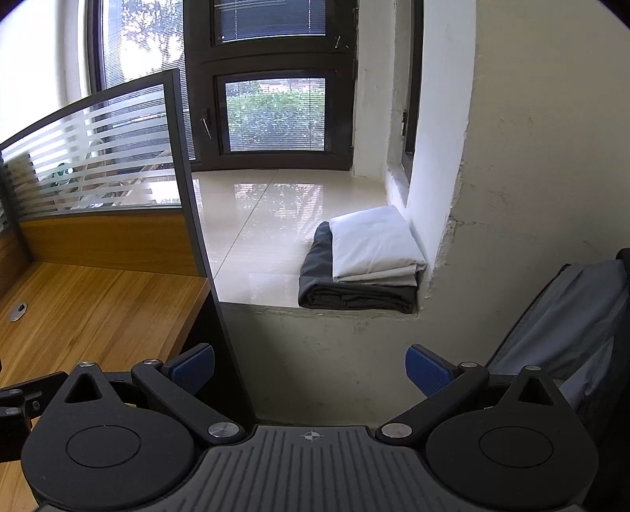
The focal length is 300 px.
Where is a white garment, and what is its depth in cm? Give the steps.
Position in the image: (375, 247)
Opposite edges: (332, 249), (416, 244)
Size in the image = √((416 - 332)² + (249 - 244)²) = 84 px
Actual size ≈ 19.1 cm
Distance from the camera = focal length · actual size / size in the image = 300 · 19.1 / 84 = 68.2 cm
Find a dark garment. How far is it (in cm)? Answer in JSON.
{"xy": [320, 292], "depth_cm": 58.8}
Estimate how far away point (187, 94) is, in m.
1.11
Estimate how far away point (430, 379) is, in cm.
9.7
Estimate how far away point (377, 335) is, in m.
0.63
